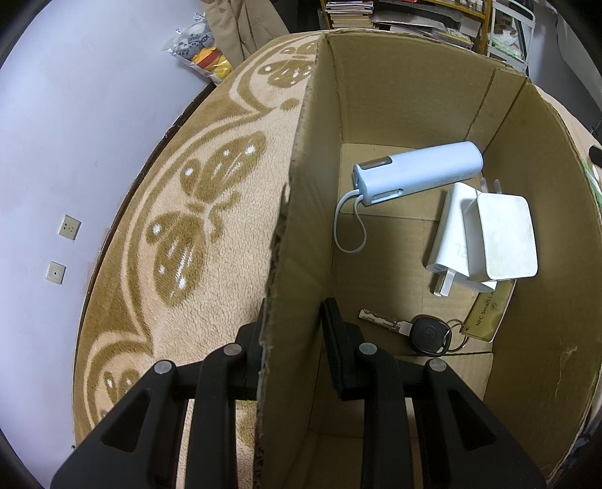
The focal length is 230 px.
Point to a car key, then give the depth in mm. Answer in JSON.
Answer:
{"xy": [425, 333], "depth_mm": 127}

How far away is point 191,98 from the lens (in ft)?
2.899

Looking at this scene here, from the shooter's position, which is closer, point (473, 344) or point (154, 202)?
point (473, 344)

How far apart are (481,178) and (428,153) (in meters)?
0.069

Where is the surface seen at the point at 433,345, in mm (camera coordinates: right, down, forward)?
(88, 64, 121)

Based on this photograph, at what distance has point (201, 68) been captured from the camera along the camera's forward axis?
72.6 centimetres

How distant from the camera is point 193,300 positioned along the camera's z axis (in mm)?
182

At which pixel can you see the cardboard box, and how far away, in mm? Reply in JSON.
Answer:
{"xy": [297, 211], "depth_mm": 65}

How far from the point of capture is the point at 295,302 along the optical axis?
0.228 feet

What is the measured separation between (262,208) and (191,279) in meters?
0.089

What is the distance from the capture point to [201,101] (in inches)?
36.65

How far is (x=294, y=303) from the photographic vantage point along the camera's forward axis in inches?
2.70

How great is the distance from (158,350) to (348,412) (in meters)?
0.174

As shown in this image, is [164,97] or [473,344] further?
[164,97]

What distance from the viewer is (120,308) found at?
0.208m

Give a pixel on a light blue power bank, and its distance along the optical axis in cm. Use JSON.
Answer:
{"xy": [421, 169], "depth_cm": 13.7}

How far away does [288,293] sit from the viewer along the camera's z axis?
62 millimetres

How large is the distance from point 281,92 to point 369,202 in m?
0.204

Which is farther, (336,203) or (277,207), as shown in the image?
(277,207)

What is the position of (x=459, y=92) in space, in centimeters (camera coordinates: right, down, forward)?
(10.8, -10.2, 10.0)
